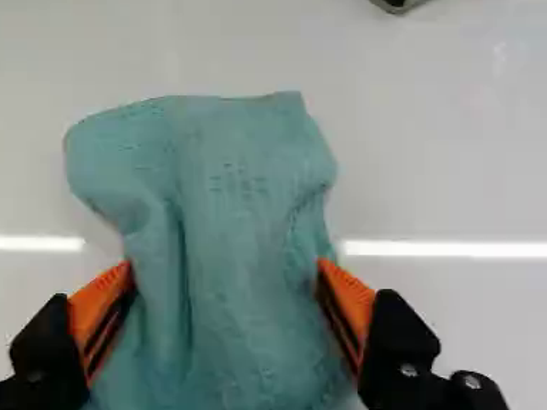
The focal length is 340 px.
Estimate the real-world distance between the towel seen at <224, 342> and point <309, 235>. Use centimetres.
7.2 centimetres

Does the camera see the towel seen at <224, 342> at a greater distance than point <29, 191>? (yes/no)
no

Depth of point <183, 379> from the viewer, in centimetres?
13.8 centimetres

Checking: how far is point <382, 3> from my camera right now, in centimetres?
37.4 centimetres

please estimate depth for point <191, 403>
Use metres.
0.133 metres

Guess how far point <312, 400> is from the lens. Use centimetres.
13.8 centimetres

